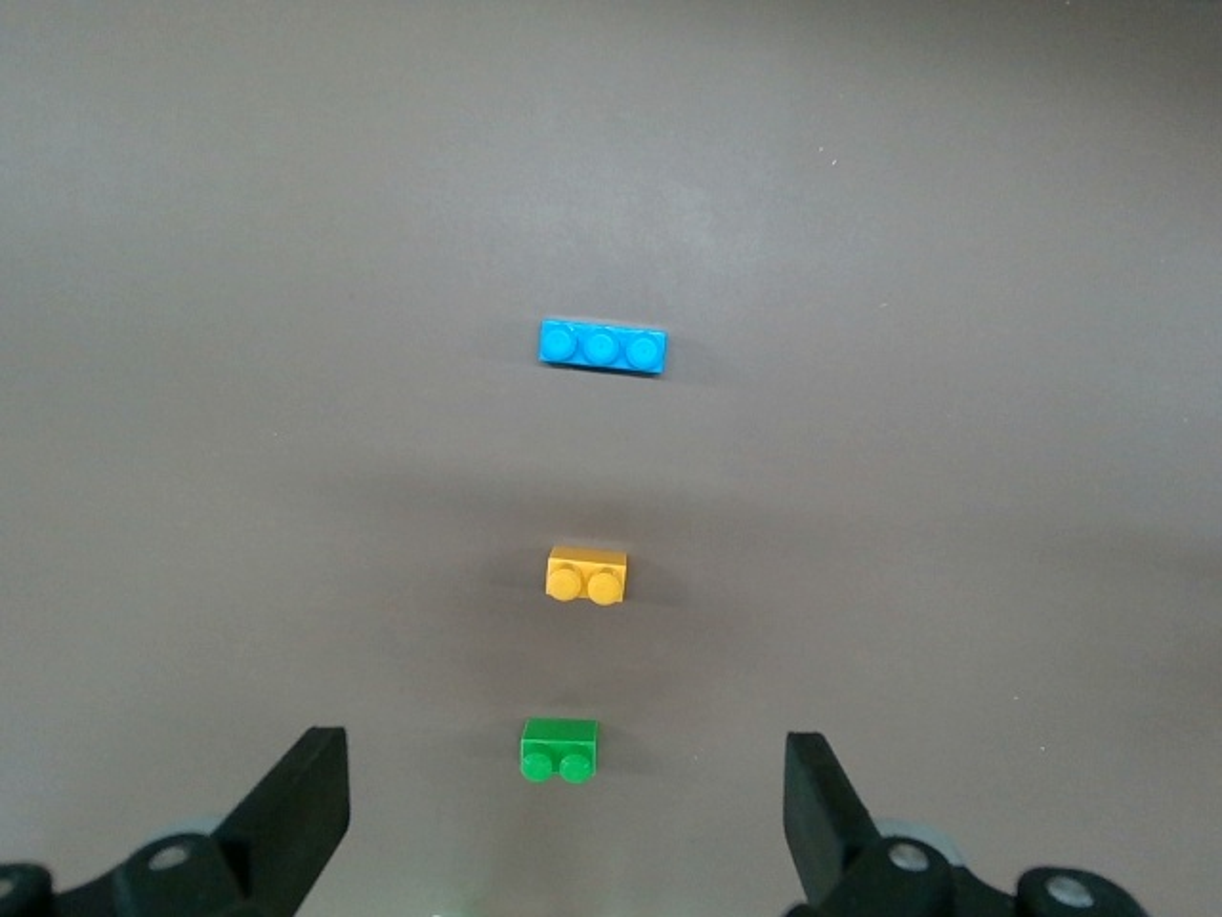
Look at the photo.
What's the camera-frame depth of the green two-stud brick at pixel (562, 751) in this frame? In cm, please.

About 62.4 centimeters.

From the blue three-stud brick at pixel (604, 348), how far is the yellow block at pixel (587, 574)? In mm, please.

Roughly 179 millimeters.

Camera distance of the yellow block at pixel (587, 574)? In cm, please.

Roughly 59.2 centimeters.

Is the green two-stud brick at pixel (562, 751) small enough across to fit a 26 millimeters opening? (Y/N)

N

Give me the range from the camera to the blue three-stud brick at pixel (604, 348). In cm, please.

About 55.0 centimeters from the camera.

